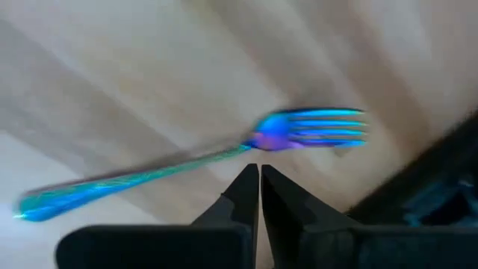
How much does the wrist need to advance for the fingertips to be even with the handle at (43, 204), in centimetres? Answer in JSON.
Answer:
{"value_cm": 1.0}
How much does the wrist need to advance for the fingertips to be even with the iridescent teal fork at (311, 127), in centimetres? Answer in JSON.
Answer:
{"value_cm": 3.1}
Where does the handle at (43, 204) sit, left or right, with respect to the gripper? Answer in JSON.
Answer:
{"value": "left"}
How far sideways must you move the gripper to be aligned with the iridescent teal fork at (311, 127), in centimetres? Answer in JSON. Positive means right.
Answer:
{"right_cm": 3.0}
